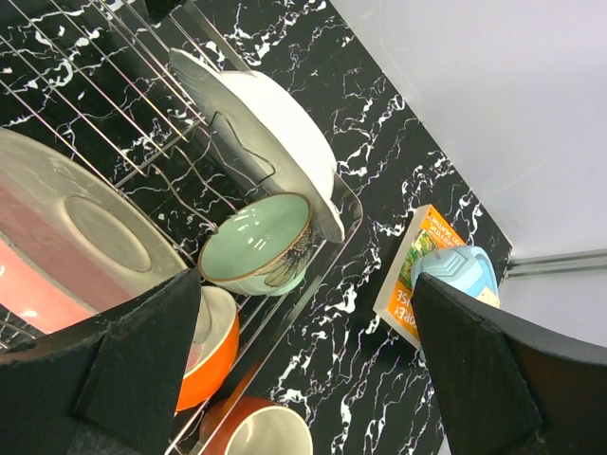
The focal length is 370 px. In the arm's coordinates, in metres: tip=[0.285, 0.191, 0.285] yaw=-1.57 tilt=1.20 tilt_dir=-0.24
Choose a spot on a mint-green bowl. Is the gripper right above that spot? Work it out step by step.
Mint-green bowl: pixel (260, 243)
Going straight down, the gripper lands at: (166, 312)
Error right in the picture ≈ 0.063 m
Error up in the picture ≈ 0.061 m
Picture right, in the arm's axes = (cos(yaw), sin(yaw)) = (cos(-1.57), sin(-1.57)) = (0.001, -1.000)
Picture up, in the arm's axes = (-sin(yaw), cos(yaw)) = (1.000, 0.001)
Move = error right × picture right + error up × picture up = 0.063 × (0.001, -1.000) + 0.061 × (1.000, 0.001) = (0.061, -0.063) m
Target = tip + move = (0.285, 0.191) + (0.061, -0.063) = (0.346, 0.128) m
Distance to move = √(0.061² + (-0.063)²) = 0.088 m
Lined up (within 0.02 m)? 0.088 ≥ 0.02, so no
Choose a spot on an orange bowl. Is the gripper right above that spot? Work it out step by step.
Orange bowl: pixel (213, 346)
Going straight down, the gripper lands at: (166, 312)
Error right in the picture ≈ 0.009 m
Error up in the picture ≈ -0.030 m
Picture right, in the arm's axes = (cos(yaw), sin(yaw)) = (cos(-1.57), sin(-1.57)) = (0.001, -1.000)
Picture up, in the arm's axes = (-sin(yaw), cos(yaw)) = (1.000, 0.001)
Move = error right × picture right + error up × picture up = 0.009 × (0.001, -1.000) + (-0.030) × (1.000, 0.001) = (-0.030, -0.009) m
Target = tip + move = (0.285, 0.191) + (-0.030, -0.009) = (0.255, 0.182) m
Distance to move = √((-0.030)² + (-0.009)²) = 0.031 m
Lined up (within 0.02 m)? 0.031 ≥ 0.02, so no
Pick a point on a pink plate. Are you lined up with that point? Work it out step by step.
Pink plate: pixel (34, 287)
Going straight down, the gripper lands at: (166, 312)
Error right in the picture ≈ -0.094 m
Error up in the picture ≈ -0.002 m
Picture right, in the arm's axes = (cos(yaw), sin(yaw)) = (cos(-1.57), sin(-1.57)) = (0.001, -1.000)
Picture up, in the arm's axes = (-sin(yaw), cos(yaw)) = (1.000, 0.001)
Move = error right × picture right + error up × picture up = -0.094 × (0.001, -1.000) + (-0.002) × (1.000, 0.001) = (-0.002, 0.094) m
Target = tip + move = (0.285, 0.191) + (-0.002, 0.094) = (0.283, 0.285) m
Distance to move = √((-0.002)² + 0.094²) = 0.094 m
Lined up (within 0.02 m)? 0.094 ≥ 0.02, so no
